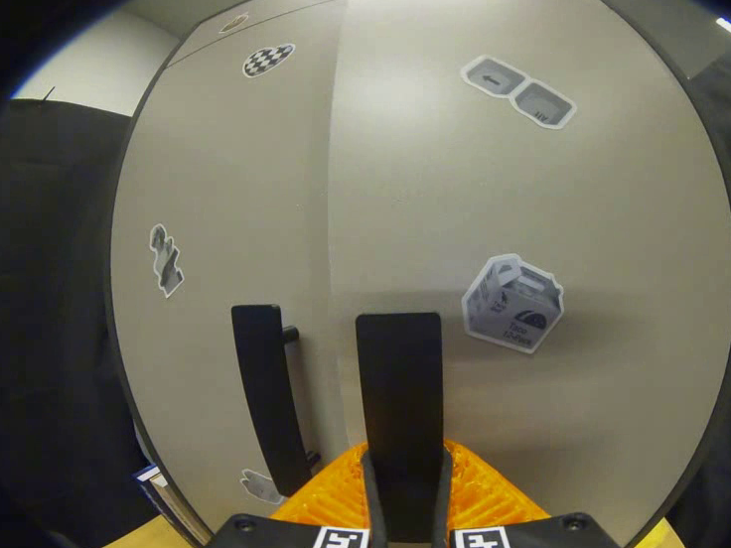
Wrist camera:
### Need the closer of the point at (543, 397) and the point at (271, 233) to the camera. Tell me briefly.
The point at (543, 397) is in front.

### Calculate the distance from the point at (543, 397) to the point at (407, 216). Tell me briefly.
Looks like 130 millimeters.

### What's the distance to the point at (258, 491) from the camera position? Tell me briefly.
I'd estimate 210 millimeters.

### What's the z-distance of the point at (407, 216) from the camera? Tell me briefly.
Maybe 160 millimeters.

